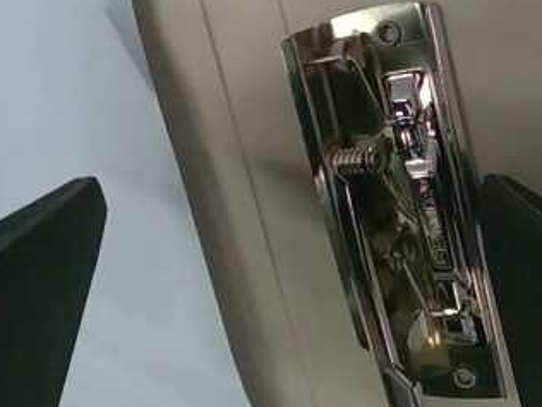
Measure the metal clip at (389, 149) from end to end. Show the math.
Physical size ≈ 9.5 cm
Edges: (355, 10), (451, 397)
Size in the image = √((451 − 355)² + (397 − 10)²) = 399 px
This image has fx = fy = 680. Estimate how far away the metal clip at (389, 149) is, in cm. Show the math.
Depth = focal length × physical size / size in the image = 680 × 9.5 / 399 = 16.2 cm
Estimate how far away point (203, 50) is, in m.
0.17
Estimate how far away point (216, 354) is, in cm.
19.7
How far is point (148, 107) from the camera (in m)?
0.18
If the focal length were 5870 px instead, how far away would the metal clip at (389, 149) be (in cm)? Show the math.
Depth = focal length × physical size / size in the image = 5870 × 9.5 / 399 = 139.8 cm
